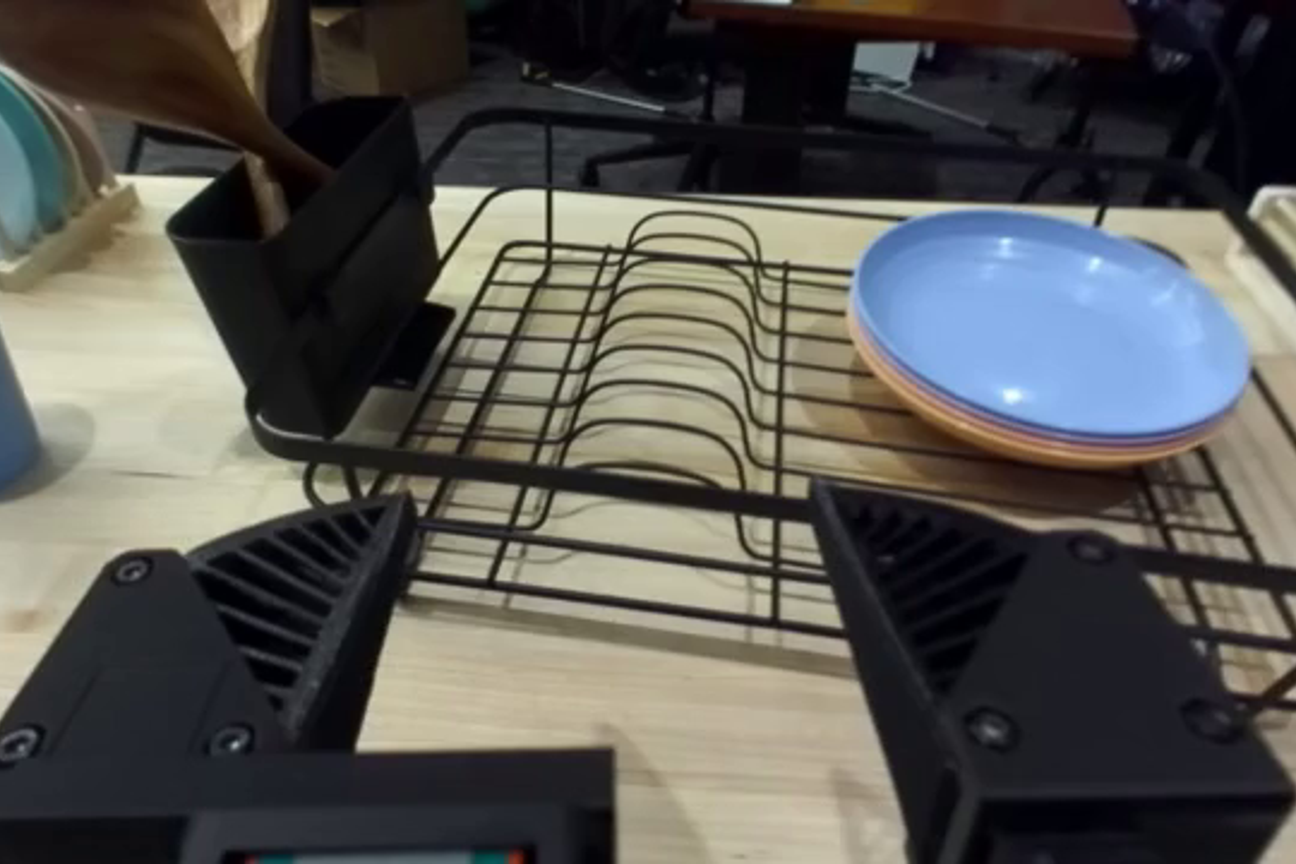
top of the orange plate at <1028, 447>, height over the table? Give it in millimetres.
approx. 49 millimeters
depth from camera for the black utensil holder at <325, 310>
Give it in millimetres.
approx. 356 millimeters
